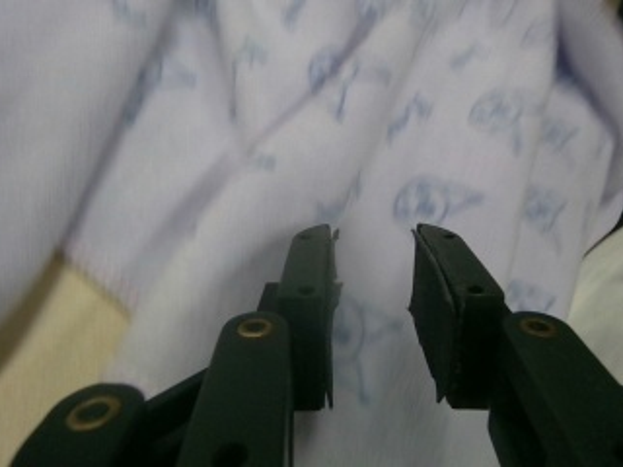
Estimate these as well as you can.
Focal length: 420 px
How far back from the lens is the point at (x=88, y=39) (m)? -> 0.140 m
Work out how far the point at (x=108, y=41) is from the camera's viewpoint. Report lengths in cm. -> 14.1 cm
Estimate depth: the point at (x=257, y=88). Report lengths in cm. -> 15.0 cm
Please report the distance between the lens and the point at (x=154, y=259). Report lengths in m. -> 0.121 m
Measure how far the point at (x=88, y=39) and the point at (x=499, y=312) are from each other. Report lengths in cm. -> 14.7 cm
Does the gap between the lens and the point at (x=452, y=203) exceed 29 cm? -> no
